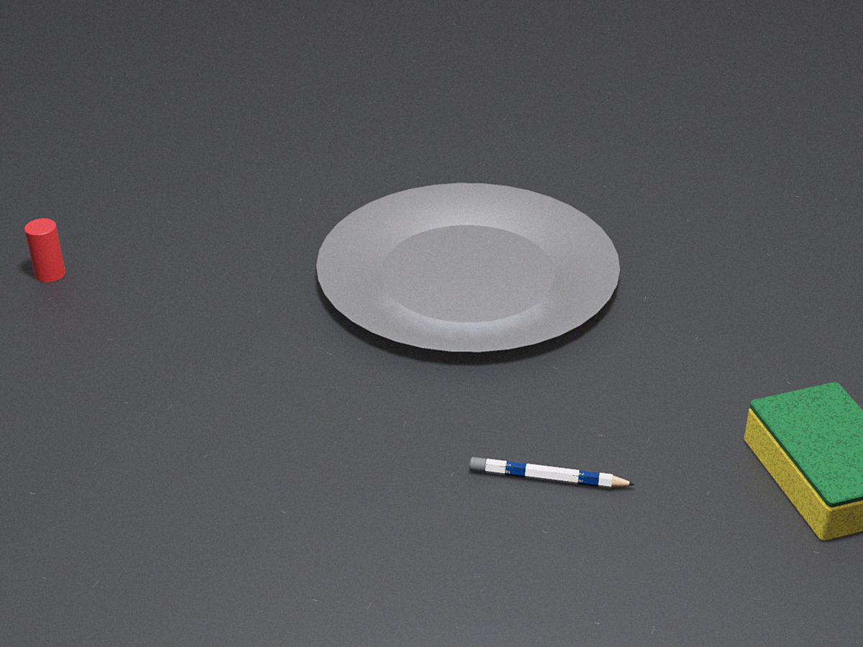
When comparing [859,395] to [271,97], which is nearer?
[859,395]

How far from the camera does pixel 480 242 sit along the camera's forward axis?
47.80 inches

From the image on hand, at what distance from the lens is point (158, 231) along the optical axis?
1240 mm

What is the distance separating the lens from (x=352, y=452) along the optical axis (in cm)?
99.3

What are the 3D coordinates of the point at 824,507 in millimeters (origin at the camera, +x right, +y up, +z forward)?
(265, -124, 901)

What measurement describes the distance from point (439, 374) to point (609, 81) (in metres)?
0.553

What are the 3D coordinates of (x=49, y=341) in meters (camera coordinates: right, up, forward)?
(-0.316, -0.015, 1.106)

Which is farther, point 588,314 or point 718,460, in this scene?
point 588,314

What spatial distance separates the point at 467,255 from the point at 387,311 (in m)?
0.116

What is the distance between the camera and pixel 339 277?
1.154m

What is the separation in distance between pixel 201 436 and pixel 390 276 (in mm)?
248

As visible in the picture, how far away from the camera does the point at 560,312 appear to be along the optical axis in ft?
3.652

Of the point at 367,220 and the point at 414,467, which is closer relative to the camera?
the point at 414,467

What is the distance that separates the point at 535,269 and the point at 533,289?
0.102 ft

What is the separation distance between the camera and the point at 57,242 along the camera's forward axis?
3.812 ft

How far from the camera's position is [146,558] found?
2.977 ft

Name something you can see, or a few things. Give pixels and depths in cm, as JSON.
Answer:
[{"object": "pencil", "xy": [546, 473], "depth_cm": 96.1}, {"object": "cylinder", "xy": [44, 250], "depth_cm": 115.5}]

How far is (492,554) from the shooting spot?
90.8 cm
